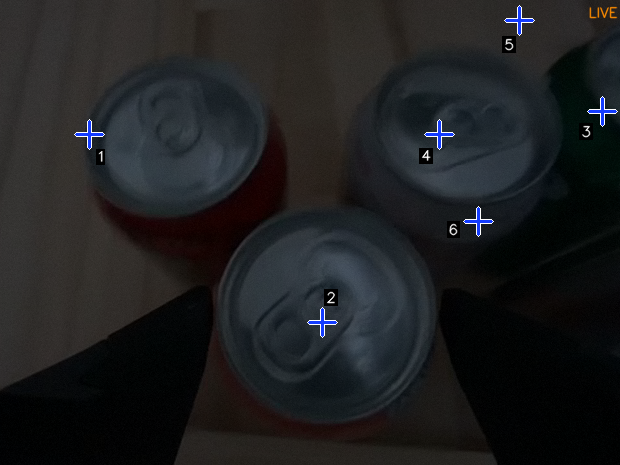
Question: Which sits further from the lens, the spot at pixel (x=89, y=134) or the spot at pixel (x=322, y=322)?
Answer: The spot at pixel (x=89, y=134).

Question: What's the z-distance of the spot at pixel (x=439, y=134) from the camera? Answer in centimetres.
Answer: Approximately 13 centimeters.

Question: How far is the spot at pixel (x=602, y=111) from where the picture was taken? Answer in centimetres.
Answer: Approximately 13 centimeters.

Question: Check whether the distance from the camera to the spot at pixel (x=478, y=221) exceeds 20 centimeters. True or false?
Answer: False.

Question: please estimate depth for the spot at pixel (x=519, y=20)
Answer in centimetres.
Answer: Approximately 30 centimeters.

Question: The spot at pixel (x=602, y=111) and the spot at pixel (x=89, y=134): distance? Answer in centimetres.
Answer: Approximately 16 centimeters.

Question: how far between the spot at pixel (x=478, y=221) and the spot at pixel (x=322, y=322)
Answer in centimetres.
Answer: Approximately 6 centimeters.

